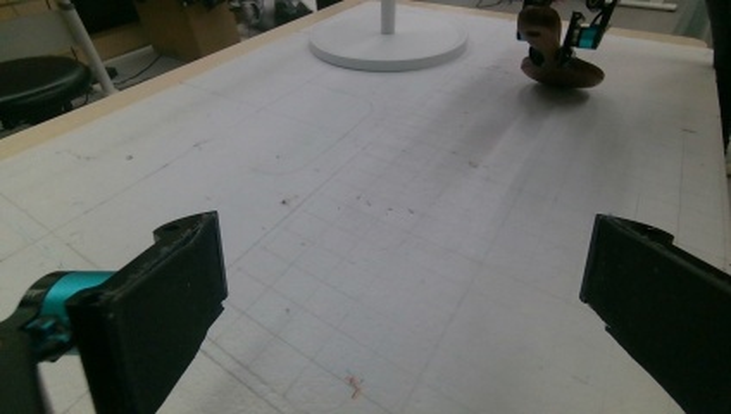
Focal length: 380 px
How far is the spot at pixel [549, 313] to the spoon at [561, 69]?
241 mm
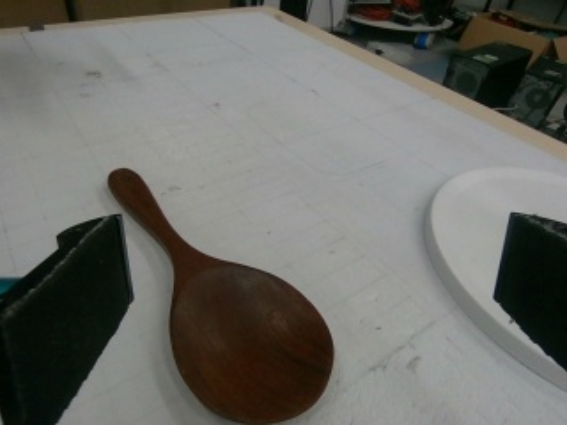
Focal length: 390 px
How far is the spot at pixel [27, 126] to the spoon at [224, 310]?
279 mm
